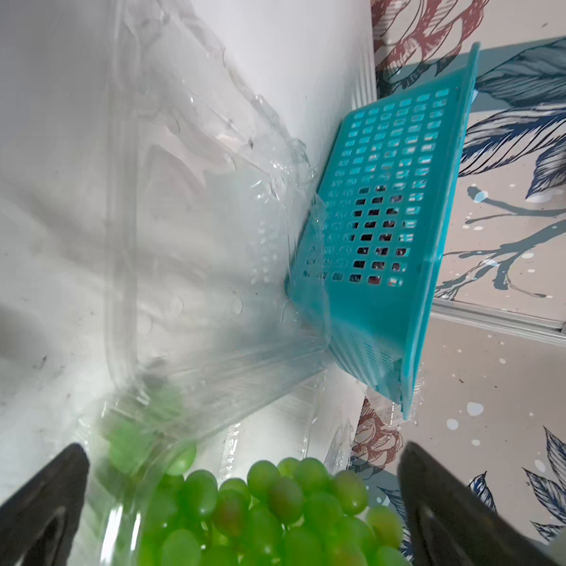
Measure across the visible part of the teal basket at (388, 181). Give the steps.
Actual size ≈ 9.6 cm
Edges: (325, 206), (445, 231)
Apparent size = √((445 − 325)² + (231 − 206)²) = 123 px
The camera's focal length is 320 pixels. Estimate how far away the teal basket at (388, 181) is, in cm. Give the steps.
Depth = focal length × actual size / apparent size = 320 × 9.6 / 123 = 25.0 cm
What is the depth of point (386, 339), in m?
0.216
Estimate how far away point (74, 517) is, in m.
0.088
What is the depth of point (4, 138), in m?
0.091
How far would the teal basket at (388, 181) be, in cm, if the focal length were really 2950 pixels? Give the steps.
Depth = focal length × actual size / apparent size = 2950 × 9.6 / 123 = 230.2 cm
